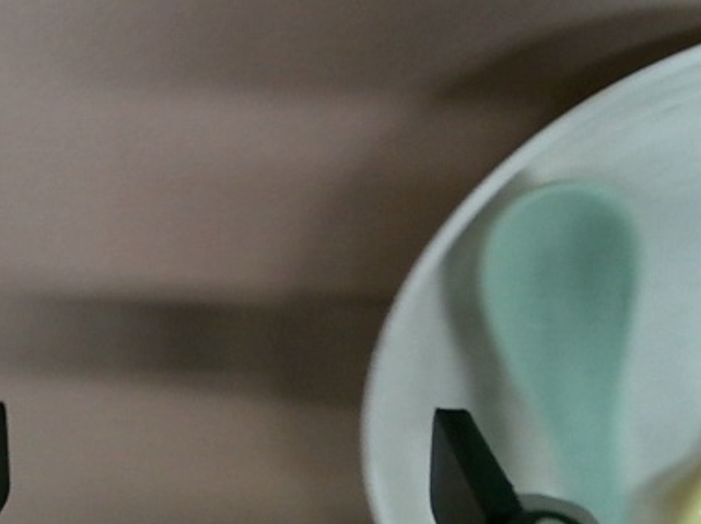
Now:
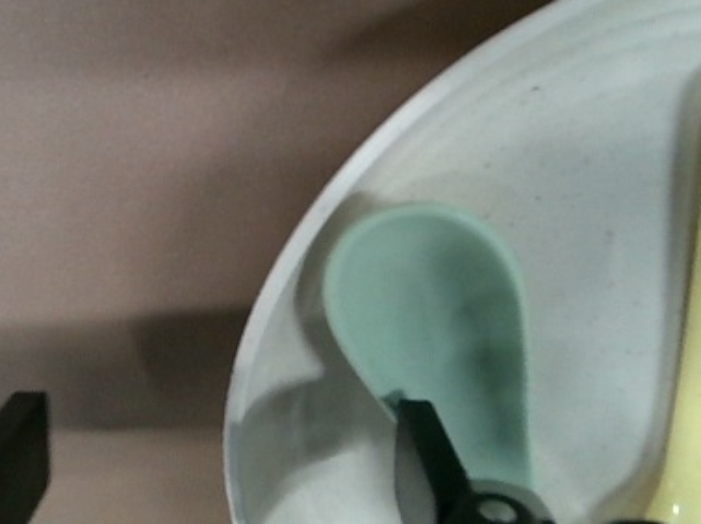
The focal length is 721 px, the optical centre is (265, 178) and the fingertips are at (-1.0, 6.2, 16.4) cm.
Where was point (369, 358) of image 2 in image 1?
[509, 327]
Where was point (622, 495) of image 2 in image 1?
[678, 470]
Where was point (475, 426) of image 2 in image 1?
[584, 398]
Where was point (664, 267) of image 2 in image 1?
out of view
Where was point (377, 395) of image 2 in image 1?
[512, 361]
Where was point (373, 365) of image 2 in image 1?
[512, 334]
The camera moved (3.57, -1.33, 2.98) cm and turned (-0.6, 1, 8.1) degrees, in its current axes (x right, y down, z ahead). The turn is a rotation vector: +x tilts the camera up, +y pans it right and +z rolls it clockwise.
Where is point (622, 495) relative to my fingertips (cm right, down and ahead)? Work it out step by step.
In image 1: (678, 470)
Lens distortion: small
With the camera's turn undone = (678, 470) rotated by (0.6, -1, -8.1) degrees = (696, 399)
Disparity in y = 399 − 495 = -96 px
Pixels from centre = 399 − 178 = 221 px
Depth = (focal length × move down − pixels from centre × move ahead) / disparity = (721 × (-1.33) − 221 × 2.98) / (-96) = (-958.93 − 658.58) / (-96) = -1617.51 / (-96) = 16.8 cm
Right of the camera = (x − centre x) × depth / focal length = (622 − 265) × 16.8 / 721 = 8.3 cm
Down from the camera = (y − centre y) × depth / focal length = (495 − 178) × 16.8 / 721 = 7.4 cm
From the fingertips = (right, down, depth) − fingertips = (8.3, 7.4, 16.8) − (-1.0, 6.2, 16.4) = (9.3, 1.2, 0.4) cm
If I closed now, would that point be between the fingertips? no
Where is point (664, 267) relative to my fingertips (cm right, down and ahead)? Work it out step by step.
In image 1: out of view, so can't triangulate
Depth ≈ 14.8 cm
Right of the camera = (x − centre x) × depth / focal length = (664 − 265) × 14.8 / 721 = 8.2 cm
Down from the camera = (y − centre y) × depth / focal length = (267 − 178) × 14.8 / 721 = 1.8 cm
From the fingertips = (right, down, depth) − fingertips = (8.2, 1.8, 14.8) − (-1.0, 6.2, 16.4) = (9.2, -4.4, -1.6) cm
If I closed now, would that point be between the fingertips? no
